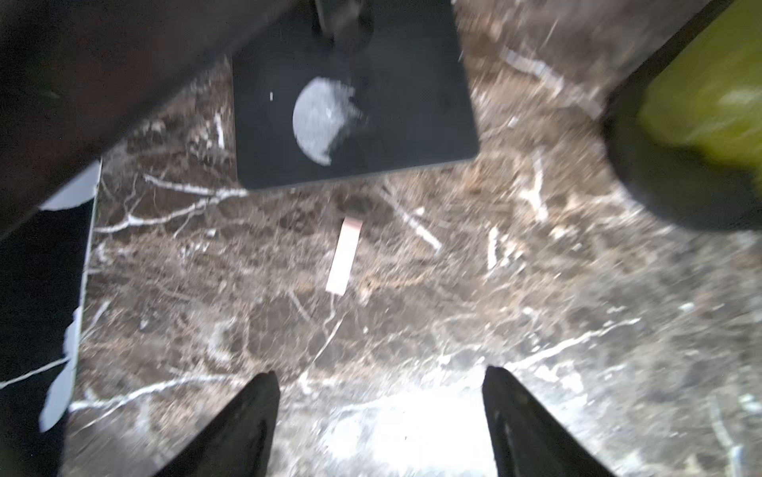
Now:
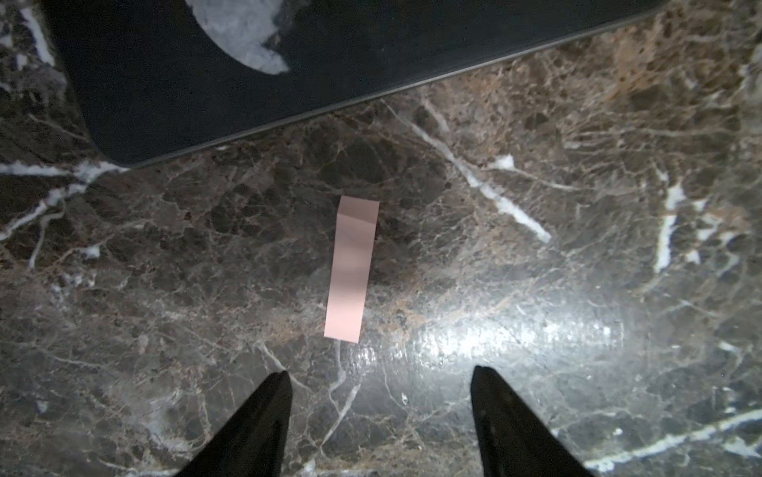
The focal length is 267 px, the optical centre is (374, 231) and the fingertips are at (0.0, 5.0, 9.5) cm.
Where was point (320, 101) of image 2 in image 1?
[342, 175]
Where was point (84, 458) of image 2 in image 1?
[157, 363]
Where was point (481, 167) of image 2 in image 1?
[410, 211]
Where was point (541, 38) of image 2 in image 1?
[432, 163]
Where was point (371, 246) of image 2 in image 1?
[356, 243]
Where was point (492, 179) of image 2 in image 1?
[414, 217]
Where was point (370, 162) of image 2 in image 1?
[360, 204]
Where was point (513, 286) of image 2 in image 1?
[424, 270]
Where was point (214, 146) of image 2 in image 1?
[289, 188]
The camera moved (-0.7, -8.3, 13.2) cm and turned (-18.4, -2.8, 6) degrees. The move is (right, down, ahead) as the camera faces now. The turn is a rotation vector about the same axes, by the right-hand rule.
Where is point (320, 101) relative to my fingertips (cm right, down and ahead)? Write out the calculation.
In image 1: (342, 175)
Lens distortion: small
Without the rotation = (342, 175) rotated by (18.4, 2.8, -6) degrees = (341, 80)
Shift in x = 341 − 320 = 21 px
Pixels from centre = 341 − 374 = -33 px
Depth = (focal length × move right − pixels from centre × move ahead) / shift = (267 × (-0.7) − (-33) × 13.2) / 21 = (-186.9 − (-435.6)) / 21 = 248.7 / 21 = 11.8 cm
Right of the camera ≈ -2.4 cm
Down from the camera ≈ -5.4 cm
Offset = (right, down, depth) − fingertips = (-2.4, -5.4, 11.8) − (0.0, 5.0, 9.5) = (-2.4, -10.4, 2.3) cm
Between the fingers? no
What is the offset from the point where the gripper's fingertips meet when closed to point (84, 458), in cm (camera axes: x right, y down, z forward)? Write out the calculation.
In image 1: (157, 363)
Lens distortion: small
Without the rotation = (157, 363) rotated by (18.4, 2.8, -6) degrees = (207, 283)
Shift in y = 283 − 458 = -175 px
Pixels from centre = 283 − 231 = 52 px
Depth = (focal length × move down − pixels from centre × move ahead) / shift = (267 × (-8.3) − 52 × 13.2) / (-175) = (-2216.1 − 686.4) / (-175) = -2902.5 / (-175) = 16.6 cm
Right of the camera ≈ -18.0 cm
Down from the camera ≈ 13.2 cm
Offset = (right, down, depth) − fingertips = (-18.0, 13.2, 16.6) − (0.0, 5.0, 9.5) = (-18.0, 8.2, 7.1) cm
Between the fingers? no
